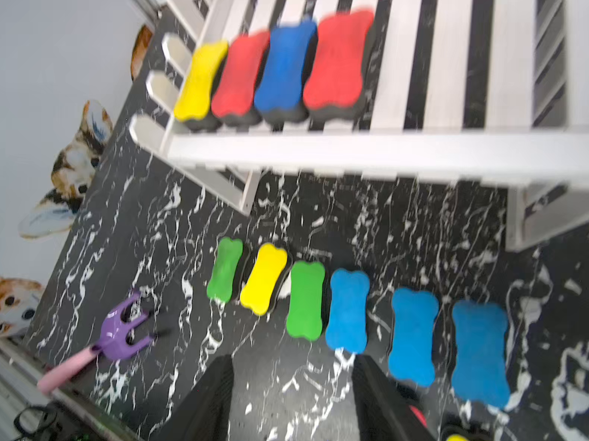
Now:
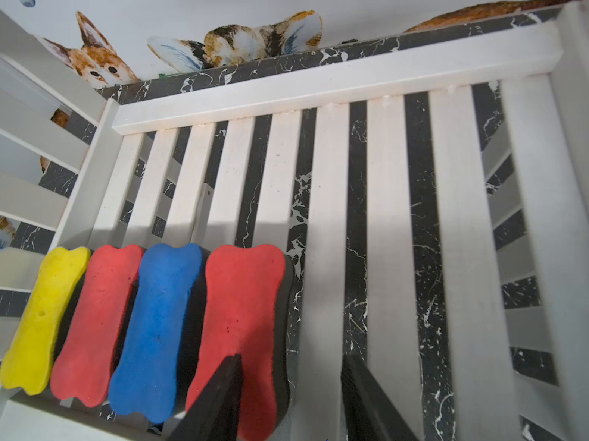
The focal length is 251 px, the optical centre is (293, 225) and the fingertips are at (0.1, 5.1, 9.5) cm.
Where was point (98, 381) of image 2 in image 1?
[245, 97]
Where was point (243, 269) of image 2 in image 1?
[344, 23]
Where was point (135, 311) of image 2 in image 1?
[269, 58]
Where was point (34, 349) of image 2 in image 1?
[196, 95]
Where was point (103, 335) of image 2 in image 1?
[246, 77]
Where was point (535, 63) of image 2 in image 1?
out of view
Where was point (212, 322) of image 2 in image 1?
[321, 52]
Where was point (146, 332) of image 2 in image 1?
[278, 67]
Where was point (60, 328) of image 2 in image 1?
[213, 82]
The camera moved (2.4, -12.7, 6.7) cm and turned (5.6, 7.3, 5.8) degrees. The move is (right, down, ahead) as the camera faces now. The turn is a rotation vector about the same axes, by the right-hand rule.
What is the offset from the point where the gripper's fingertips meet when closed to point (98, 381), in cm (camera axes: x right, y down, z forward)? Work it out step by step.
In image 1: (245, 97)
Lens distortion: small, but non-square pixels can throw off triangulation
Estimated depth ≈ 11.3 cm
Right of the camera ≈ -8.8 cm
Down from the camera ≈ 6.6 cm
Offset = (right, down, depth) - fingertips = (-8.8, 6.6, 11.3) - (0.1, 5.1, 9.5) = (-8.9, 1.5, 1.8) cm
Would closing now pinch that exact spot? no
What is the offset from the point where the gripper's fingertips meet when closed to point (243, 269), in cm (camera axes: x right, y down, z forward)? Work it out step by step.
In image 1: (344, 23)
Lens distortion: small, but non-square pixels can throw off triangulation
Estimated depth ≈ 10.7 cm
Right of the camera = (x - centre x) · depth / focal length = (243 - 293) · 10.7 / 251 = -2.1 cm
Down from the camera = (y - centre y) · depth / focal length = (269 - 225) · 10.7 / 251 = 1.9 cm
Offset = (right, down, depth) - fingertips = (-2.1, 1.9, 10.7) - (0.1, 5.1, 9.5) = (-2.2, -3.2, 1.2) cm
Would closing now pinch that exact spot? no
